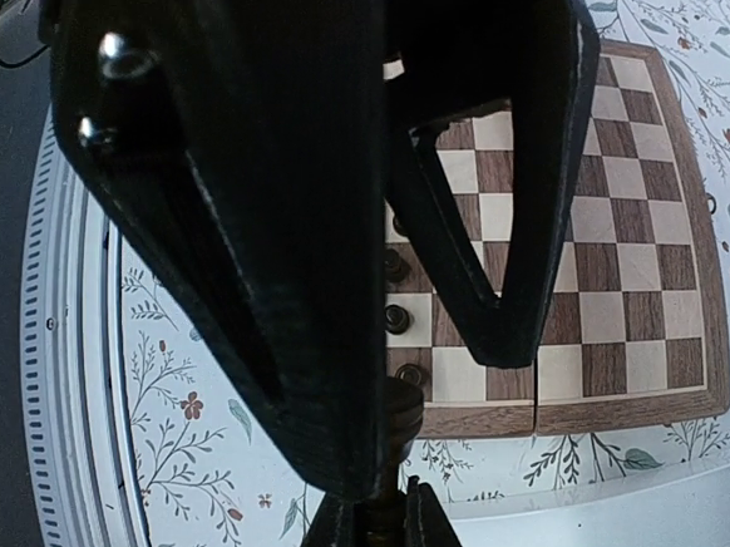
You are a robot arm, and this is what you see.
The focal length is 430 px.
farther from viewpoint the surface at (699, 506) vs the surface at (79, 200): surface at (79, 200)
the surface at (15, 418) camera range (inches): 11.2
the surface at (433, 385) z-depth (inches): 9.0
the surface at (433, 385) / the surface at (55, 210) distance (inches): 14.3
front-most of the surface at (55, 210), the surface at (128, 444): surface at (128, 444)
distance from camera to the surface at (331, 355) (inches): 1.7
